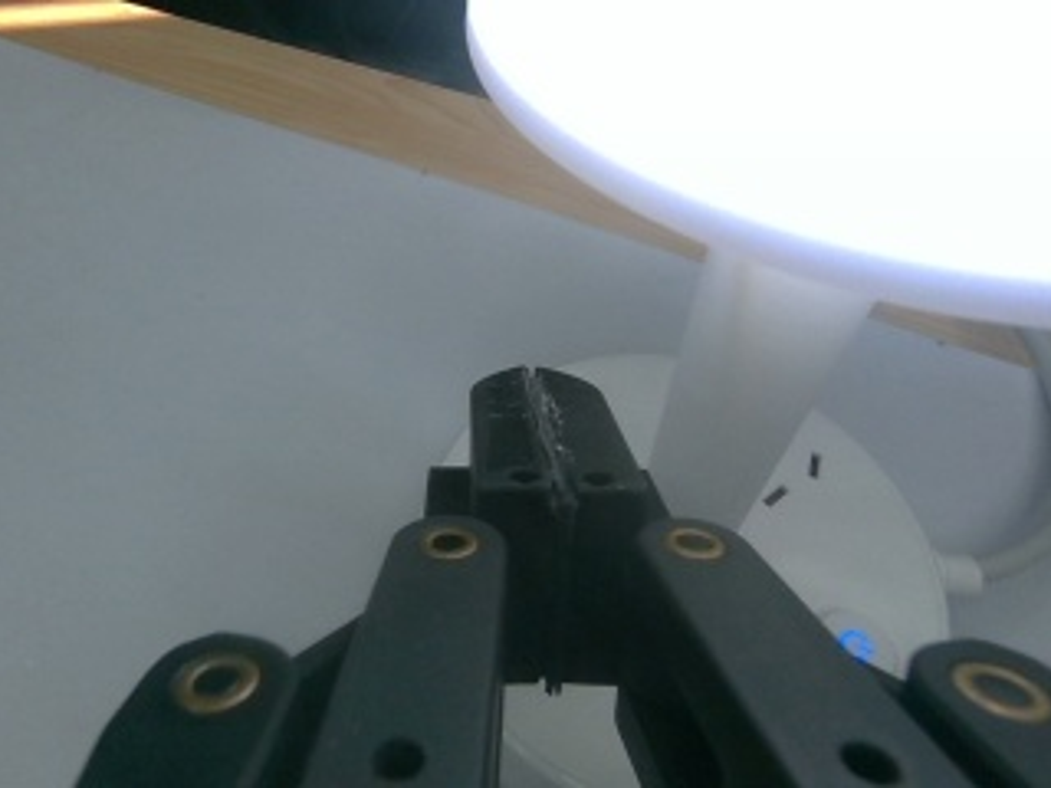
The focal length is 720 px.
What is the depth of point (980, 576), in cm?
16.1
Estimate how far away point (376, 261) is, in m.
0.27
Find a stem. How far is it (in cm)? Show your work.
Location: (747, 385)
Edge pixels: (674, 374), (802, 417)
Span in pixels = √((802 - 674)² + (417 - 374)²) = 135 px
Physical span ≈ 2.0 cm
Depth = focal length × physical span / span in pixels = 720 × 2.0 / 135 = 10.7 cm
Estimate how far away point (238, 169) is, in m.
0.31
